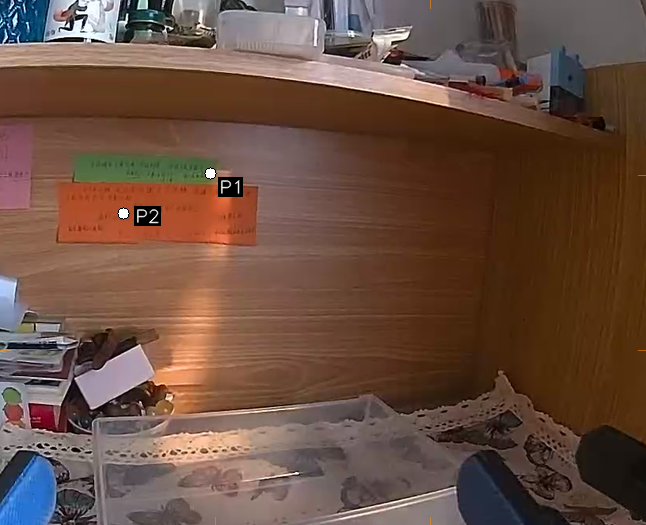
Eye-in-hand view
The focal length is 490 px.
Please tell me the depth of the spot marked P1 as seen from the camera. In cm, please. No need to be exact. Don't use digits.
forty-eight centimetres

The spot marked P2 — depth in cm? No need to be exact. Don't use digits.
forty-five centimetres

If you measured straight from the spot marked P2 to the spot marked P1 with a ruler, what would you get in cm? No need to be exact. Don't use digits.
ten centimetres

